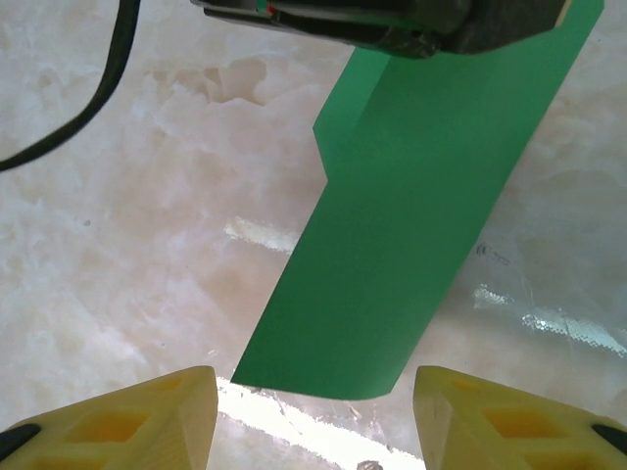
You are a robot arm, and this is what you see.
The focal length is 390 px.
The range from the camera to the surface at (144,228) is 22 cm.
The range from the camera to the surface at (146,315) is 22 cm.
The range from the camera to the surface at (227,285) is 21 cm.
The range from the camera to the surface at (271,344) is 10 cm.
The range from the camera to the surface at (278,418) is 19 cm.
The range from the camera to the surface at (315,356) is 11 cm.
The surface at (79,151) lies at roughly 24 cm from the camera.
